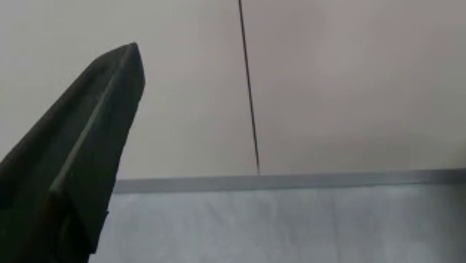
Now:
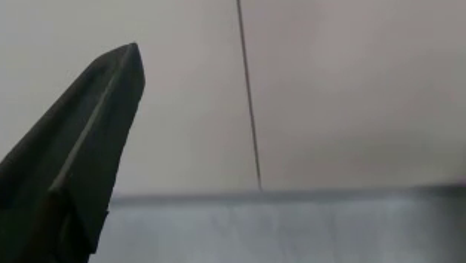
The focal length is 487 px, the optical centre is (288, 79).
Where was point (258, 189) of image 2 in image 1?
[257, 174]
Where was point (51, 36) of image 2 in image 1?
[40, 5]
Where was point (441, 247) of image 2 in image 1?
[446, 235]
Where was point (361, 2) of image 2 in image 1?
out of view
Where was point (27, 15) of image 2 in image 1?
out of view
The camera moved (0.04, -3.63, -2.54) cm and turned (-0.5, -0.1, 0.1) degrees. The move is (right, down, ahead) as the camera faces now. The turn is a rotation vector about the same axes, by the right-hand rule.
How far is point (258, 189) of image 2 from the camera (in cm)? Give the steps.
Match in image 1: (257, 174)
Lens distortion: small
Corrected for the turn = (257, 174) rotated by (0.5, 0.1, -0.1) degrees = (258, 170)
Shift in y = 170 − 189 = -19 px
Pixels from centre = 170 − 79 = 91 px
Depth = (focal length × move down − pixels from centre × move ahead) ÷ shift = (487 × (-3.63) − 91 × (-2.54)) ÷ (-19) = (-1767.81 − (-231.14)) ÷ (-19) = -1536.67 ÷ (-19) = 80.9 cm
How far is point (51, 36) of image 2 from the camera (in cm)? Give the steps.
Match in image 1: (40, 5)
Lens distortion: small
Corrected for the turn = (40, 5) rotated by (0.5, 0.1, -0.1) degrees = (41, 1)
Shift in y = 1 − 36 = -35 px
Pixels from centre = 1 − 79 = -78 px
Depth = (focal length × move down − pixels from centre × move ahead) ÷ shift = (487 × (-3.63) − (-78) × (-2.54)) ÷ (-35) = (-1767.81 − 198.12) ÷ (-35) = -1965.93 ÷ (-35) = 56.2 cm
